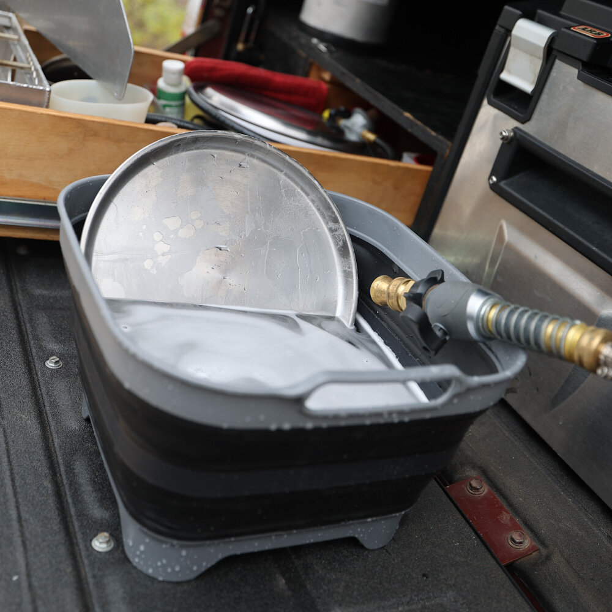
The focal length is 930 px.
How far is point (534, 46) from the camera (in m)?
0.975
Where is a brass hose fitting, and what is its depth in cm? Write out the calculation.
Pixel: (390, 292)
Edge pixels: (369, 291), (407, 292)
Size in the image = √((407 − 369)² + (292 − 291)²) = 38 px
Actual size ≈ 3.6 cm
Depth = focal length × actual size ÷ size in the image = 930 × 3.6 ÷ 38 = 88.1 cm
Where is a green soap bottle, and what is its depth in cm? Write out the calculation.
Pixel: (172, 89)
Edge pixels: (171, 59), (173, 117)
Size in the image = √((173 − 171)² + (117 − 59)²) = 58 px
Actual size ≈ 7.7 cm
Depth = focal length × actual size ÷ size in the image = 930 × 7.7 ÷ 58 = 123.5 cm
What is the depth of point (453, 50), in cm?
168.0
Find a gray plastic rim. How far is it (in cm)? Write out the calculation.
Pixel: (289, 396)
Edge pixels: (87, 316), (516, 371)
Size in the image = √((516 − 87)² + (371 − 316)²) = 433 px
Actual size ≈ 32.4 cm
Depth = focal length × actual size ÷ size in the image = 930 × 32.4 ÷ 433 = 69.6 cm
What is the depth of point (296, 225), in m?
0.944
